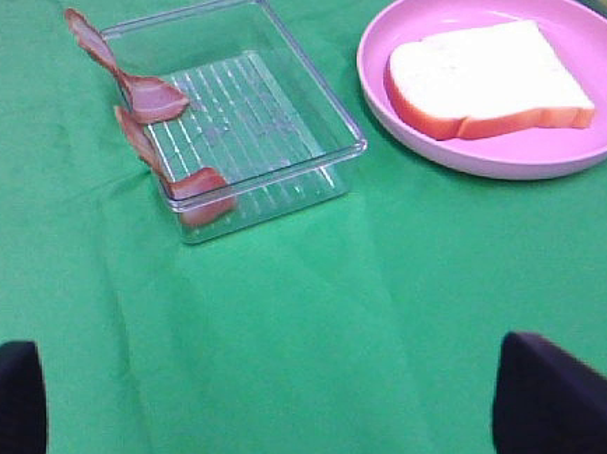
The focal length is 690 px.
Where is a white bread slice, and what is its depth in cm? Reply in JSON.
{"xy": [476, 81], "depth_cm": 50.4}
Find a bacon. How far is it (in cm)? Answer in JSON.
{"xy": [155, 101], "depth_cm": 53.0}
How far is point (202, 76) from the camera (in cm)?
55.5
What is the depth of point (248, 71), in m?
0.558
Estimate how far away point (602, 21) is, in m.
0.543
